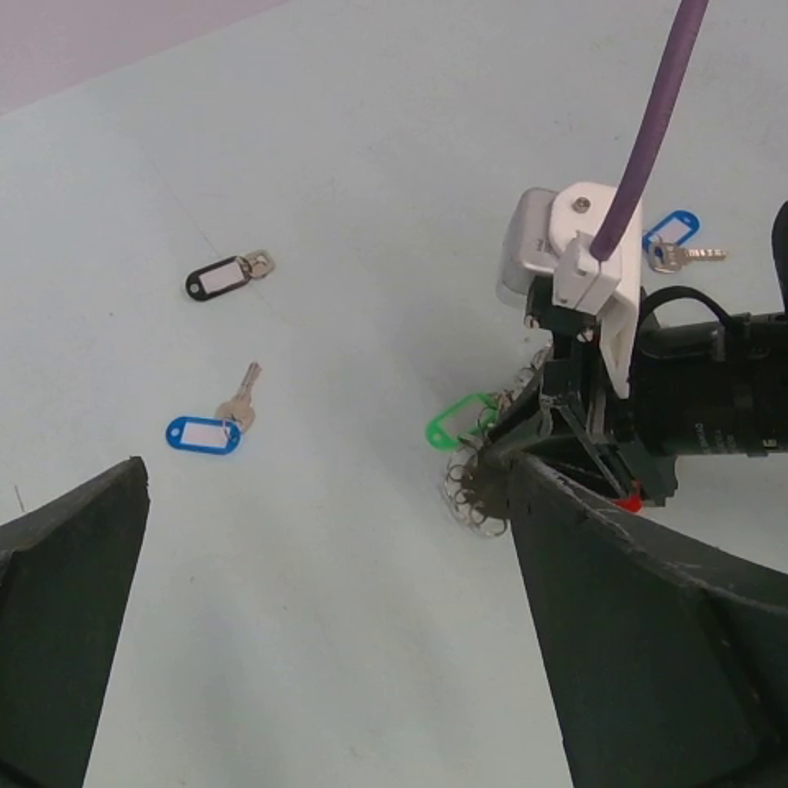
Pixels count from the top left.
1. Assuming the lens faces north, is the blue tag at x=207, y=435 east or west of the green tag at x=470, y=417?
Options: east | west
west
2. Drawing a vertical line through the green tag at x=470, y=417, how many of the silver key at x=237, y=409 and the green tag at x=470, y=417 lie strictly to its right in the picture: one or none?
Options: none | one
none
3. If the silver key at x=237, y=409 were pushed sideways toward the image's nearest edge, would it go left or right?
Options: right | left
left
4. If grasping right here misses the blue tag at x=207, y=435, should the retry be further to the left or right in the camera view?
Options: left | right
left
